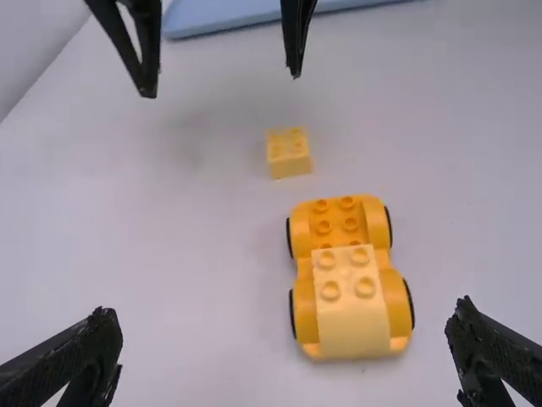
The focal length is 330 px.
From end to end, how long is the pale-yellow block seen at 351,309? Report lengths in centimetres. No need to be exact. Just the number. 5
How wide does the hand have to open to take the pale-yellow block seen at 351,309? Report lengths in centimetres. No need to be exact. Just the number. 3
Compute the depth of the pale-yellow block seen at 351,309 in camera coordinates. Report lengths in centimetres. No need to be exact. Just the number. 15
